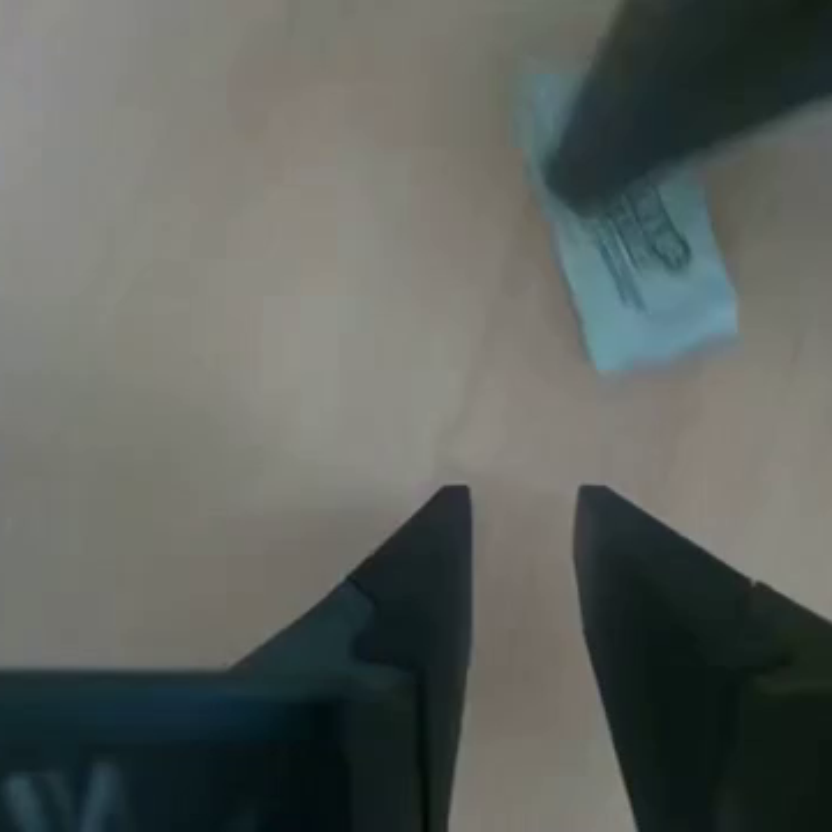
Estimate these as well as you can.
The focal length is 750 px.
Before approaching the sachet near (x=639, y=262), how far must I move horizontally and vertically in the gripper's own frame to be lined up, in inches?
right by 1.1 inches; up by 1.3 inches
